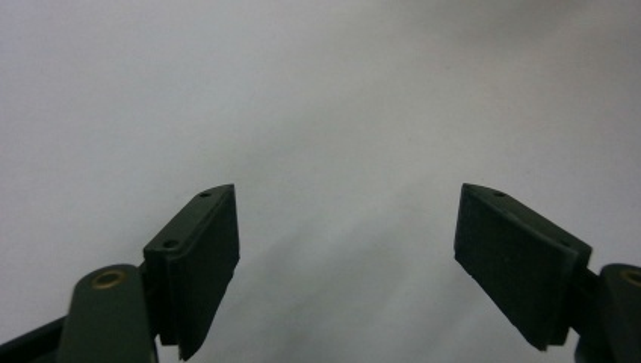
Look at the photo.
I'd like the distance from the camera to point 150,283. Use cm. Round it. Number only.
7

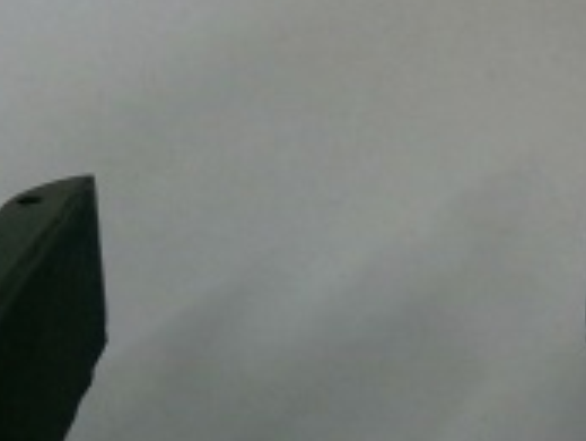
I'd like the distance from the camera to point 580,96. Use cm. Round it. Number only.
15

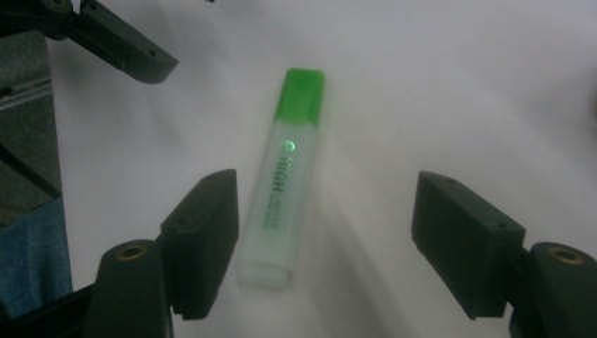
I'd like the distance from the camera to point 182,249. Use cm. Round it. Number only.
7

